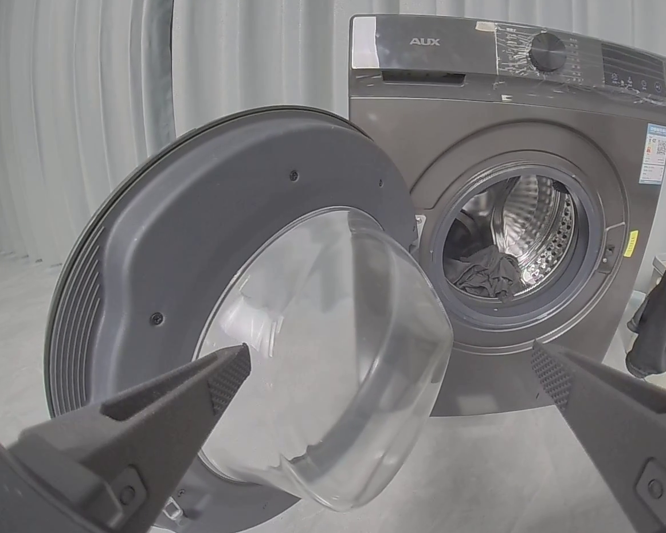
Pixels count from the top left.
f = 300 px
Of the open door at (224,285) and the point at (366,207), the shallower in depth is the open door at (224,285).
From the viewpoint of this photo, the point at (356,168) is 27cm away.
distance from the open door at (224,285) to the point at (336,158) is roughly 14cm
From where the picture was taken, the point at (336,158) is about 24cm away.
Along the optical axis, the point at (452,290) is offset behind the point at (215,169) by 41cm.
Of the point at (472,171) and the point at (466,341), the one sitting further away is the point at (466,341).
